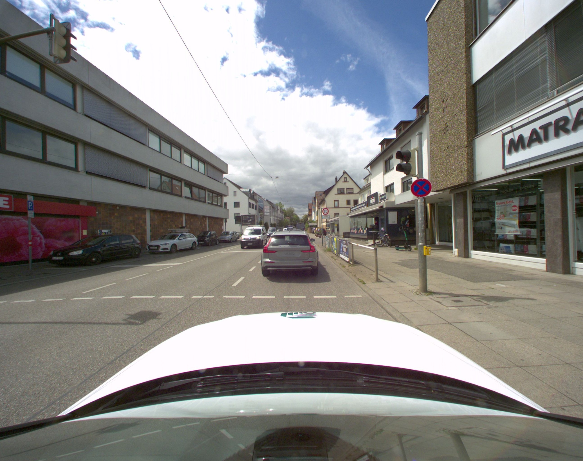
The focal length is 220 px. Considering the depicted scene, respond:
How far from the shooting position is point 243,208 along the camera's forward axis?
202 feet

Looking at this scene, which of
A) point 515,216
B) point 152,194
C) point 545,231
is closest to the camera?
point 545,231

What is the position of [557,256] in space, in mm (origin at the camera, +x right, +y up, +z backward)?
(6897, -698, -5734)

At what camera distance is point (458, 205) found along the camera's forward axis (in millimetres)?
9227

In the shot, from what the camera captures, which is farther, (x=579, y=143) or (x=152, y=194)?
(x=152, y=194)

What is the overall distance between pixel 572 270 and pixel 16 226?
2153cm

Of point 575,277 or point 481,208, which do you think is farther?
point 481,208

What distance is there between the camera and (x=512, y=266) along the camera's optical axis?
6706 mm

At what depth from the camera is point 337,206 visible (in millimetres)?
48007

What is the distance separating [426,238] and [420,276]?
10.5 metres

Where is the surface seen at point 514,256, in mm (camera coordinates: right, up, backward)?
(7130, -889, -7107)

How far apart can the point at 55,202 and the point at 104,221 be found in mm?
2922

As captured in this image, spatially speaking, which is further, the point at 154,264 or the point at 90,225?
the point at 90,225

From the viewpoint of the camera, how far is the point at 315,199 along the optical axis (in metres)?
70.4

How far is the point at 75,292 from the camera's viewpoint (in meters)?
5.79

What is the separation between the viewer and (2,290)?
6.30 m

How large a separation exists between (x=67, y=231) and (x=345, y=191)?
143 ft

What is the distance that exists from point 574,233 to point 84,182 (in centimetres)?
2227

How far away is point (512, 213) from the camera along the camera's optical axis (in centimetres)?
725

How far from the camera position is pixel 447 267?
7.11m

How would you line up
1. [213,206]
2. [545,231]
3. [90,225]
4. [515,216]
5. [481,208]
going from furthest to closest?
[213,206] → [90,225] → [481,208] → [515,216] → [545,231]

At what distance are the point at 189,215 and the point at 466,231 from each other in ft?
83.4

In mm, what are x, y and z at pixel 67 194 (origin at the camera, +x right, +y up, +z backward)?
(-12974, 1957, -12391)
